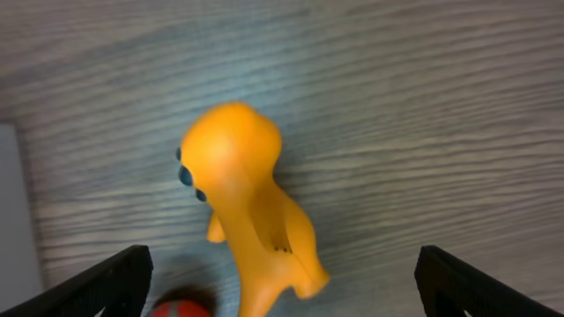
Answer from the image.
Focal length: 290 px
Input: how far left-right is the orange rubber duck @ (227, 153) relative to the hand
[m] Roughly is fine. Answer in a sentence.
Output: The sideways correction needed to align the end effector with the orange rubber duck @ (227, 153) is 0.03m to the left.
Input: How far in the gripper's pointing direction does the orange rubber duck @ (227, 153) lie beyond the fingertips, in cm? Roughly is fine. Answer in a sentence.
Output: In the gripper's forward direction, the gap from the tips to the orange rubber duck @ (227, 153) measures 8cm.
